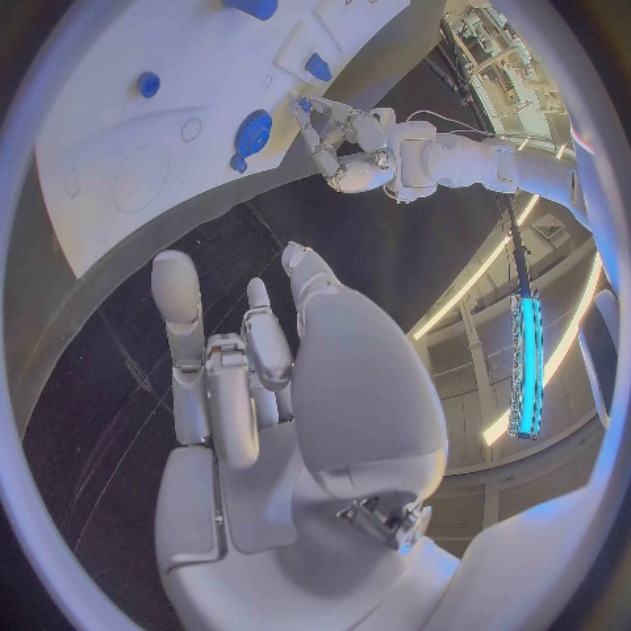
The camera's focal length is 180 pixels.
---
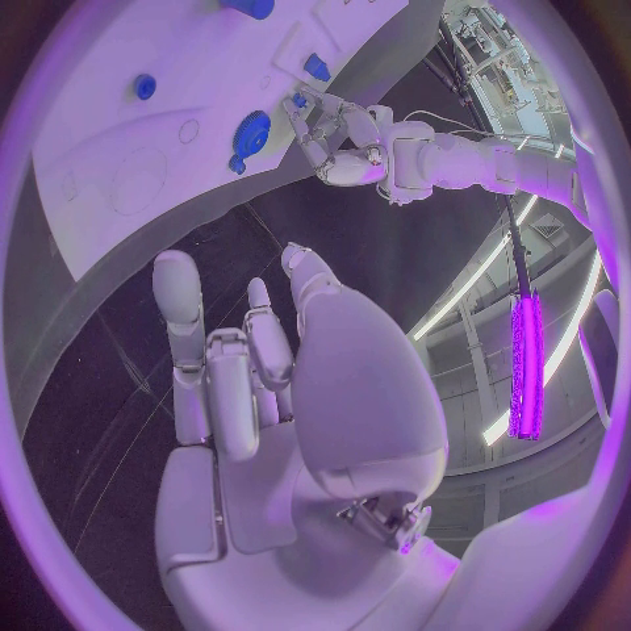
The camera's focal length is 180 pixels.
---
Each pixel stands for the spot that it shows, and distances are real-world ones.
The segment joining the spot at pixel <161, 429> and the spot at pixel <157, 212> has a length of 70.3cm.
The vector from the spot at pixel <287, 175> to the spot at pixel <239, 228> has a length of 53.1cm.
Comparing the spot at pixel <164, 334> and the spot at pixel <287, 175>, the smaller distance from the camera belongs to the spot at pixel <287, 175>.
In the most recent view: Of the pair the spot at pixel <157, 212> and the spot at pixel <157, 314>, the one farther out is the spot at pixel <157, 314>.
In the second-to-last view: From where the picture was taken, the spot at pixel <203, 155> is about 16.0cm away.
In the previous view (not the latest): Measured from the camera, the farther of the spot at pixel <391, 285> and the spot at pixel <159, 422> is the spot at pixel <391, 285>.
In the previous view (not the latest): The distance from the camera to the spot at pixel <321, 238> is 96.6cm.
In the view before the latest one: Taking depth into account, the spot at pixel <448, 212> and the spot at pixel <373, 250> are 47.5cm apart.
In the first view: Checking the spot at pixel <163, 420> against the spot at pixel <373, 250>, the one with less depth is the spot at pixel <163, 420>.
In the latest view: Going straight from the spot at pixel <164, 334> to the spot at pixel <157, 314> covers 7.0cm.
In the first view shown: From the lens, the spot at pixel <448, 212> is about 72.5cm away.
